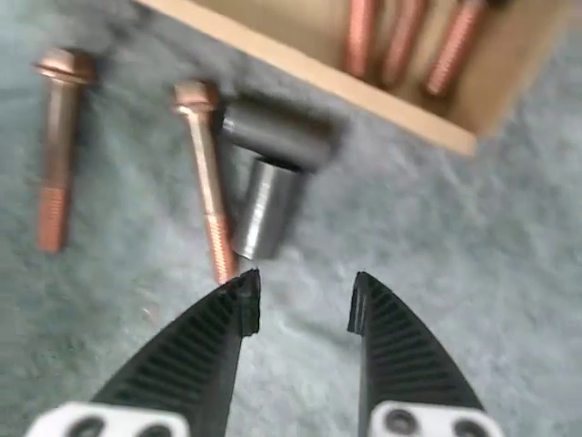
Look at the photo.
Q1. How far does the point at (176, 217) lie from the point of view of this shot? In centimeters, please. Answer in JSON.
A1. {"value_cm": 15.4}

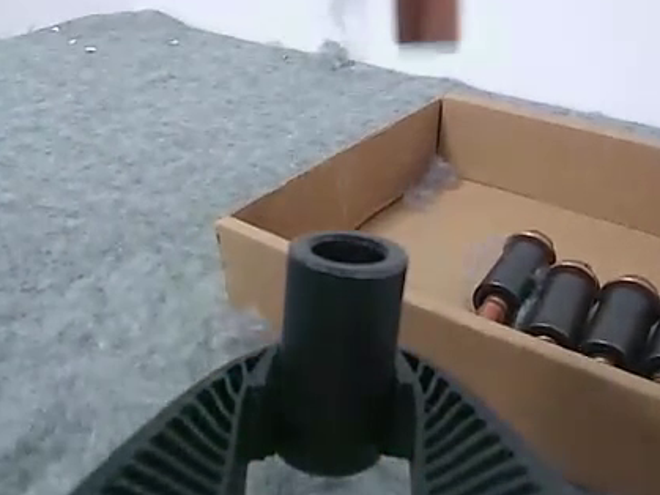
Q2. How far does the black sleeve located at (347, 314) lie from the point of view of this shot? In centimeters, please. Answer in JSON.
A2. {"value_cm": 9.9}

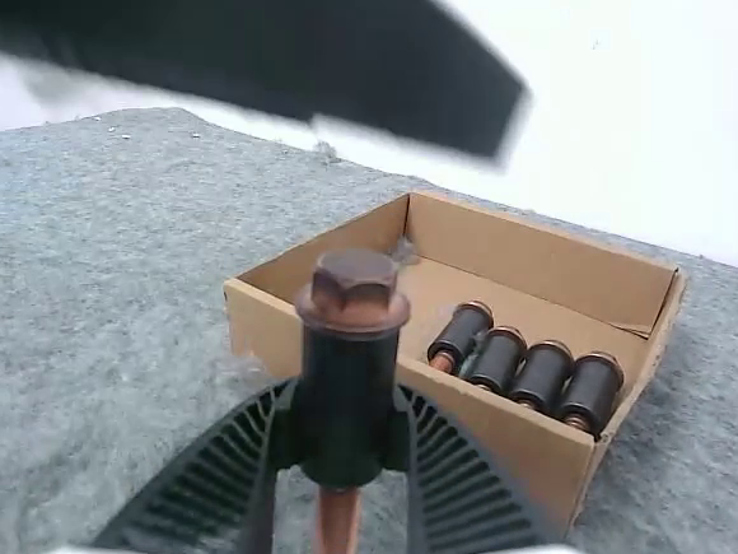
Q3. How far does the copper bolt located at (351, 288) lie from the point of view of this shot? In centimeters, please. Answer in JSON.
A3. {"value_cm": 9.1}

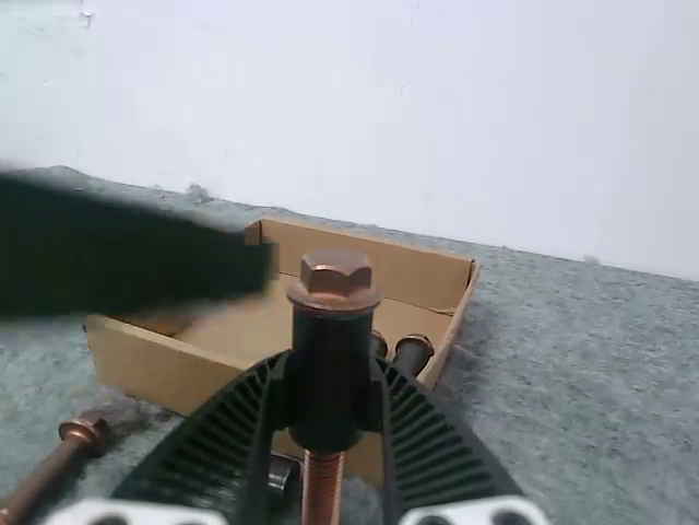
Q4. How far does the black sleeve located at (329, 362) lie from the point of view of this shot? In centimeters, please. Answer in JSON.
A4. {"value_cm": 10.0}

